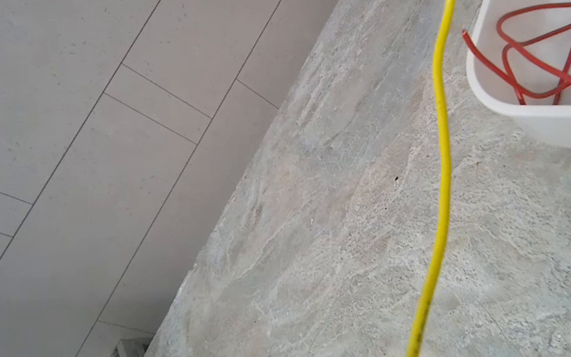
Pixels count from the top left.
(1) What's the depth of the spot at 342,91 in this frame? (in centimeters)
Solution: 45.9 centimeters.
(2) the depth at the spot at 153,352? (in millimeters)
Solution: 541 millimeters.
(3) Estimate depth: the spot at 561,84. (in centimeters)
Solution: 24.5 centimeters.
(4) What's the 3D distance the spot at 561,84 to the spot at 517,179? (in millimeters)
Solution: 65 millimeters.
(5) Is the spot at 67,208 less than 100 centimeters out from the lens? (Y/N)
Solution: Y.
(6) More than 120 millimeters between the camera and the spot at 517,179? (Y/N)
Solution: Y.
